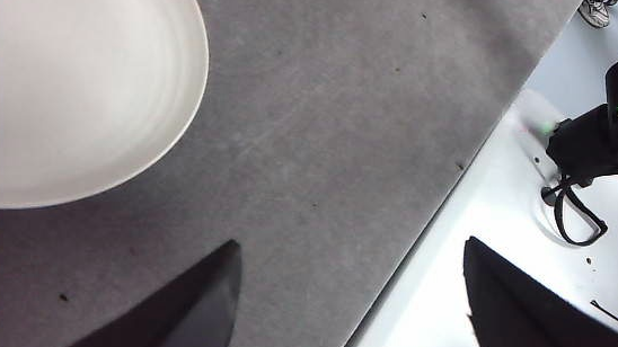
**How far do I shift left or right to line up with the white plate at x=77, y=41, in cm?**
Estimate: 17.0 centimetres left.

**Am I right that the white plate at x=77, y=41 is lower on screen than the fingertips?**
No.

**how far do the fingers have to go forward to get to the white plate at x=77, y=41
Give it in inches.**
About 8.2 inches.

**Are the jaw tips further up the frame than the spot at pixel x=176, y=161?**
No.

